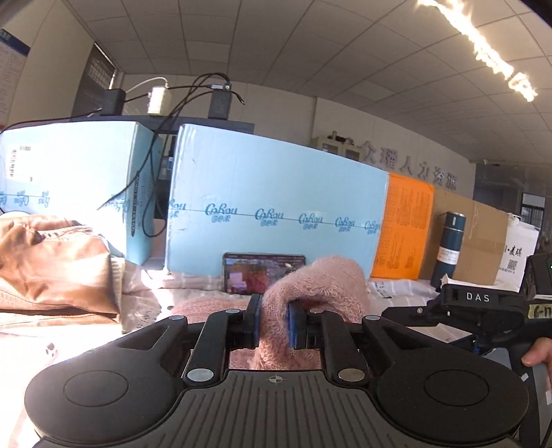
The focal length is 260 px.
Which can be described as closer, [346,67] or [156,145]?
[156,145]

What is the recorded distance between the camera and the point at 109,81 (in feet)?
9.40

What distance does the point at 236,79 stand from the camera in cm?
354.7

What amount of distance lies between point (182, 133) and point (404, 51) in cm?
280.6

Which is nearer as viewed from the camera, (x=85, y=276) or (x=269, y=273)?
(x=85, y=276)

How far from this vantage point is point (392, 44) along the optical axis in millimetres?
1874

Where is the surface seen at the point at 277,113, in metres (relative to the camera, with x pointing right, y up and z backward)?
(0.016, 2.023, -3.872)

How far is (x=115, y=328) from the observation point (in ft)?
0.76

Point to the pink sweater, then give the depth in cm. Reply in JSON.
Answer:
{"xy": [311, 286], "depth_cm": 12.7}

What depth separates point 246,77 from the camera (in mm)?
3444

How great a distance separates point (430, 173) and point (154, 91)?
5.53 meters

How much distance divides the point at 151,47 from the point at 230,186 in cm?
351.8

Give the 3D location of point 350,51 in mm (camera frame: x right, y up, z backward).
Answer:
(821, 2091, -2258)

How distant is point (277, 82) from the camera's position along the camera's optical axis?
3.52 metres

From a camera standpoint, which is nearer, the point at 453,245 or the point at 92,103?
the point at 453,245

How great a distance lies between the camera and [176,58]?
2.81 metres

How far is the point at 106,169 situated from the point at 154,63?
3.91 m

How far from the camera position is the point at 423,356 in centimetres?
6.3
